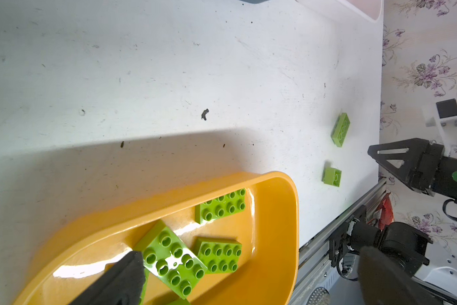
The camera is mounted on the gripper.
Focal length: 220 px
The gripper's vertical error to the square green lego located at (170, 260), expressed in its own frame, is 9.3 cm down.
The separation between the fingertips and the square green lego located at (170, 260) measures 13.5 cm.
